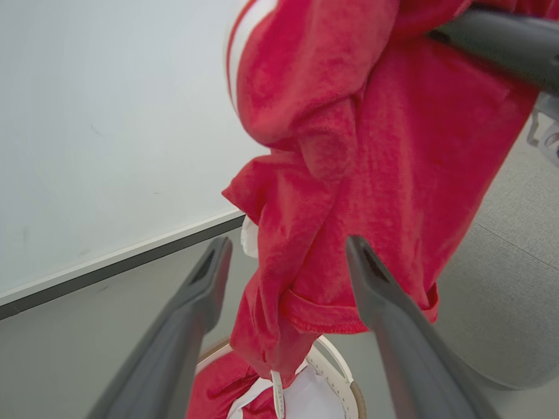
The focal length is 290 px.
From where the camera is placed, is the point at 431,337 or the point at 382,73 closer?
the point at 431,337

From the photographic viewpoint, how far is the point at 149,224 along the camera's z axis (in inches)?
28.90

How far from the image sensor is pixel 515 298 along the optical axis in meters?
0.375

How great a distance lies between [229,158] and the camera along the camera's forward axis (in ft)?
2.512

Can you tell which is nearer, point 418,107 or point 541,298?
point 418,107

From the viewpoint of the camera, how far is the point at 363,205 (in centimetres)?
14.0

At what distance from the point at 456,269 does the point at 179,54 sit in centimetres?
64.4

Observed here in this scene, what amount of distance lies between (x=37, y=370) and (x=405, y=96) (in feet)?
2.557

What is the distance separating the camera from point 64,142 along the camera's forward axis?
1.802 feet

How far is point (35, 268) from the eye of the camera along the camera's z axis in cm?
63.0

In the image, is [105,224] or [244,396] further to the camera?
[105,224]

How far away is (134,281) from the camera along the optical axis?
728 mm

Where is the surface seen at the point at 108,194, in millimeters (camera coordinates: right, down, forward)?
(-385, -35, 641)

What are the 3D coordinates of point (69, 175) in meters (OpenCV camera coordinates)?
(-0.431, -0.070, 0.580)

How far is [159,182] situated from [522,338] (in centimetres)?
75.1

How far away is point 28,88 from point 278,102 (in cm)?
59.2

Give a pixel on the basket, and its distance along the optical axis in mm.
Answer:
(342, 379), 412 mm

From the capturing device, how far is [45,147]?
0.536m
